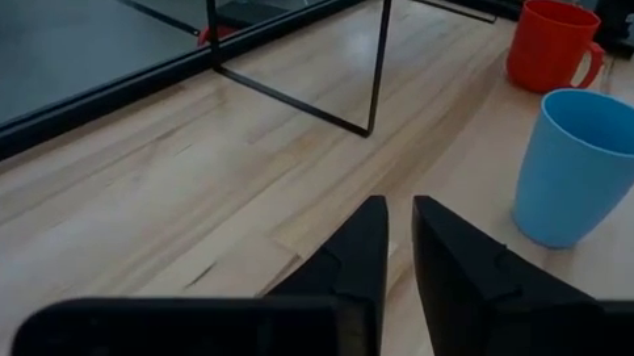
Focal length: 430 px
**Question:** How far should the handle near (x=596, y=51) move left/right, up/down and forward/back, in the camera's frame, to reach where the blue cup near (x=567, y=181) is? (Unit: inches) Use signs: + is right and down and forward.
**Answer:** (-4.5, 4.8, -6.9)

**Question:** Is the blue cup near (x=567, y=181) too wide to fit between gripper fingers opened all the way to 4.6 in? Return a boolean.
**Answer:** false

